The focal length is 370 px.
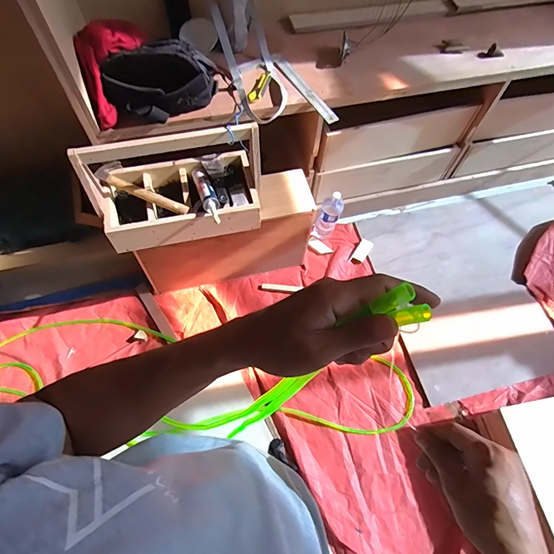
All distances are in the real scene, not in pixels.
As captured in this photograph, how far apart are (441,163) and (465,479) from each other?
146.2 centimetres

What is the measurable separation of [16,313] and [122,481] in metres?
1.413

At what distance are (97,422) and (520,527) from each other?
1.179ft

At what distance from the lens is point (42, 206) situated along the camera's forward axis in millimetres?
1362

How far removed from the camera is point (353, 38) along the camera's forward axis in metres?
1.216

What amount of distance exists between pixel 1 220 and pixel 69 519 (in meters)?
1.458

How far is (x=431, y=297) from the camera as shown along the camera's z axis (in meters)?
0.261

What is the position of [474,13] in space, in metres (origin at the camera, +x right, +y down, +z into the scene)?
(0.713, -0.955, 1.327)

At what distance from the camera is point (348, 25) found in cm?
120.0

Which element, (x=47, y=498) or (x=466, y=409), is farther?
(x=466, y=409)

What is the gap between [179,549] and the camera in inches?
8.83

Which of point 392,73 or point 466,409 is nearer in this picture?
point 392,73

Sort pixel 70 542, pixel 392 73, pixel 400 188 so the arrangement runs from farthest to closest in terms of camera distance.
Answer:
pixel 400 188 → pixel 392 73 → pixel 70 542

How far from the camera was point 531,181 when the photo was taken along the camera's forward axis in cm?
174.6

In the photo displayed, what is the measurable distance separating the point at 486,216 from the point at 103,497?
1.843 meters

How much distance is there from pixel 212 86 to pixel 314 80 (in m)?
0.326

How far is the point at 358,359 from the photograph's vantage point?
27.9cm

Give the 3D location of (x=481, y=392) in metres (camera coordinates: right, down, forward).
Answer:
(0.745, 0.422, 1.339)

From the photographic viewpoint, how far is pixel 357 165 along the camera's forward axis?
4.627ft

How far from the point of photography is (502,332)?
4.687 ft

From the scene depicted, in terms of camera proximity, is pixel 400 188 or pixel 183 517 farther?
pixel 400 188

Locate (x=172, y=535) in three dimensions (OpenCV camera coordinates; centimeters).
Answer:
(-6.5, 16.2, 22.9)

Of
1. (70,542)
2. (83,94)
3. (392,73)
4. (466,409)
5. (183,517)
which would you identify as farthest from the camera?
(466,409)
